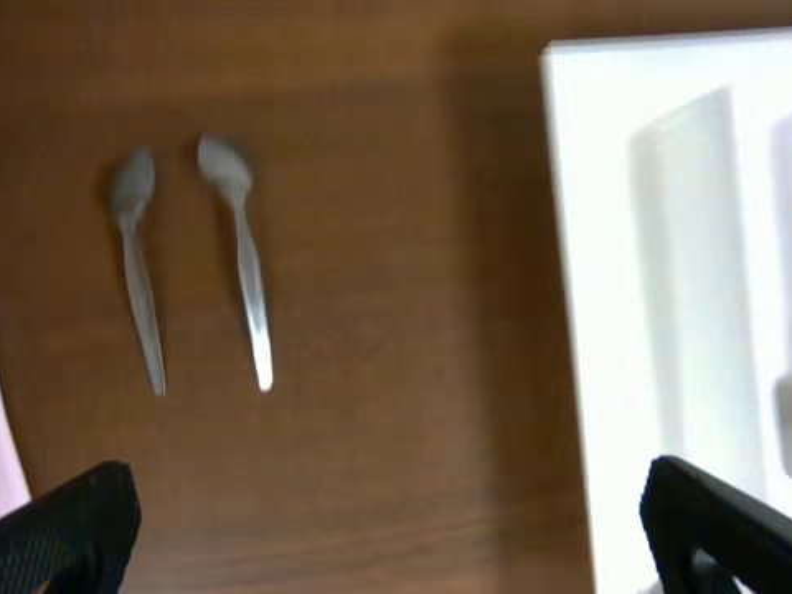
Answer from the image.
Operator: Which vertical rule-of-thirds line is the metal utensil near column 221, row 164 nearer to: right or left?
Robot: Left.
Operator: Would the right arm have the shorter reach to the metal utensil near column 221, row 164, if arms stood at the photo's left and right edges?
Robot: No.
